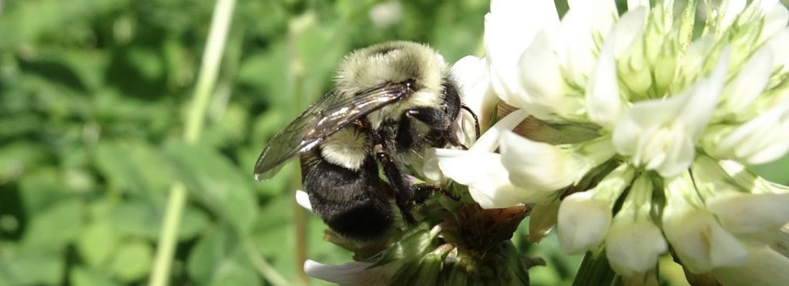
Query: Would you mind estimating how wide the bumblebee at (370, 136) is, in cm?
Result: 0.9 centimetres
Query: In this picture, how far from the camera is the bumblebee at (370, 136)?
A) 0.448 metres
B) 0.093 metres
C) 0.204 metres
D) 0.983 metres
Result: B) 0.093 metres
